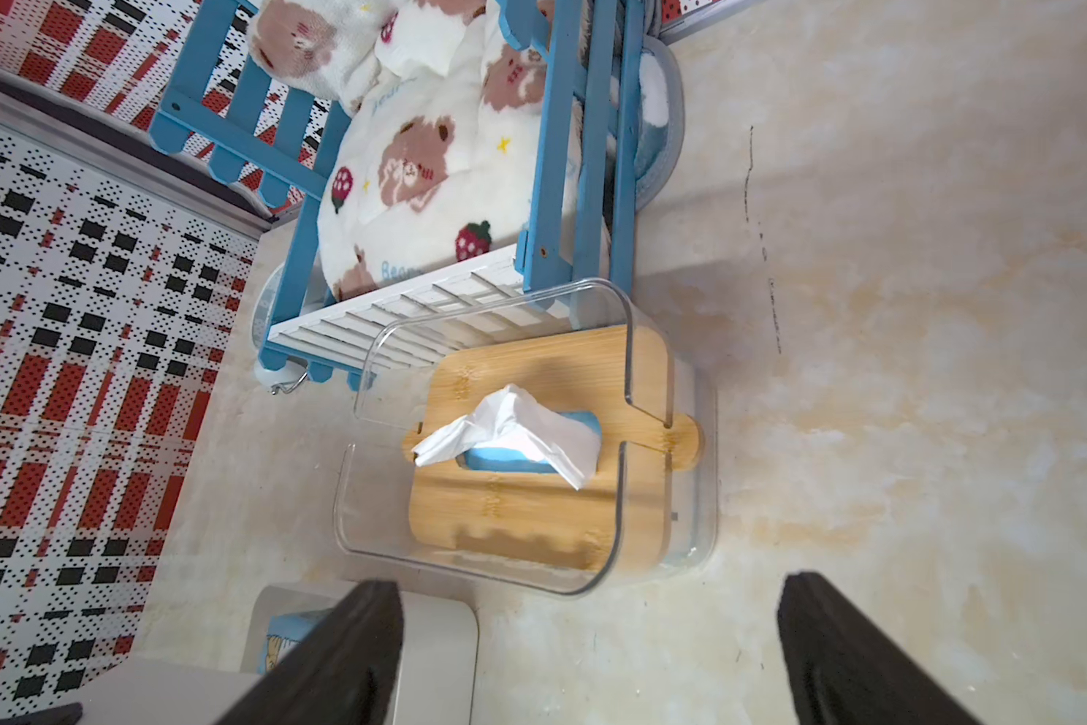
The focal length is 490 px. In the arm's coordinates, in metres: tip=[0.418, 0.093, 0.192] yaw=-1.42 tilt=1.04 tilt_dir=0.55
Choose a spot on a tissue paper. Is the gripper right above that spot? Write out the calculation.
Tissue paper: at (508, 423)
Spot straight below the gripper: (793, 604)
Error right in the picture ≈ -0.098 m
Error up in the picture ≈ 0.072 m
Picture right, in the arm's axes = (cos(yaw), sin(yaw)) = (cos(-1.42), sin(-1.42)) = (0.150, -0.989)
Picture up, in the arm's axes = (-sin(yaw), cos(yaw)) = (0.989, 0.150)
Move = error right × picture right + error up × picture up = -0.098 × (0.150, -0.989) + 0.072 × (0.989, 0.150) = (0.057, 0.108) m
Goal = tip + move = (0.418, 0.093) + (0.057, 0.108) = (0.475, 0.201) m
Length of the move = √(0.057² + 0.108²) = 0.122 m
Lined up (within 0.02 m)? 0.122 ≥ 0.02, so no
